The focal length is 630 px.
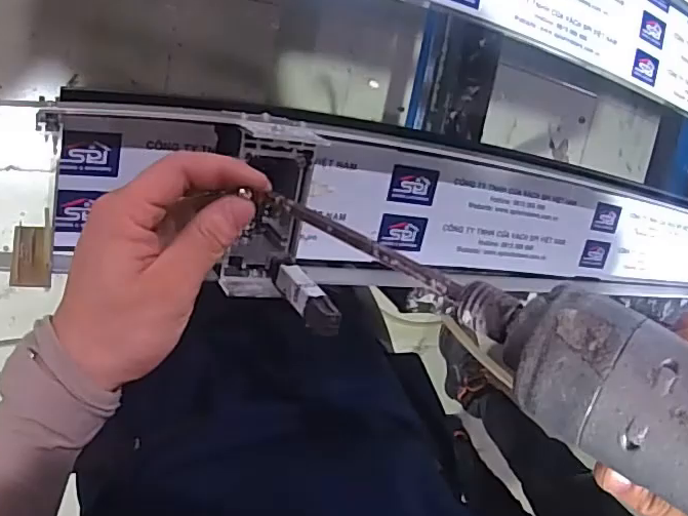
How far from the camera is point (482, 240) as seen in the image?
552 mm

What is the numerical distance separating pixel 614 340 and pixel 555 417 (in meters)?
0.031

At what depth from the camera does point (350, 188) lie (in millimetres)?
474

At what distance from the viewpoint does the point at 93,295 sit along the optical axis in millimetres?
281

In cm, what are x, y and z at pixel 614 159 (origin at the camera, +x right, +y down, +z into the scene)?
(84.6, -31.3, 180.6)

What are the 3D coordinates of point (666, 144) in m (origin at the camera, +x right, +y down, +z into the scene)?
(0.473, -0.169, 0.818)

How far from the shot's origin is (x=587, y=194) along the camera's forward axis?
59.2 cm

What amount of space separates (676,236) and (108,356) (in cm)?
66.4

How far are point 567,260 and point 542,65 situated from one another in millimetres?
1140

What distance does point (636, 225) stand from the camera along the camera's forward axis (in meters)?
0.645

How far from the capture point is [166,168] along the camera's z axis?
29.2cm

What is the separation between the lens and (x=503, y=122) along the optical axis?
158.4 cm

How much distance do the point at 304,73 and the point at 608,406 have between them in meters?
1.207

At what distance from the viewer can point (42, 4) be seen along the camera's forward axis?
40.08 inches

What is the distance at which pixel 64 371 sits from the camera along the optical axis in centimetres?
27.6

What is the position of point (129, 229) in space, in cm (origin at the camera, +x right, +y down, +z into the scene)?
(-10.0, -1.4, 28.5)
